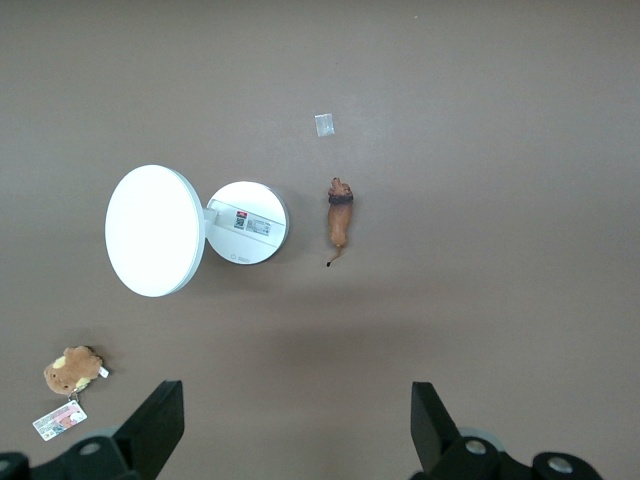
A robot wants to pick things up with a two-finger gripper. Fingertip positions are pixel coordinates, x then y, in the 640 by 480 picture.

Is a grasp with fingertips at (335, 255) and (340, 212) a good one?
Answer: No

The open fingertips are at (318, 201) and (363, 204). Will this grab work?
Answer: Yes

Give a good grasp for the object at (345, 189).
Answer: [[321, 206], [360, 209]]

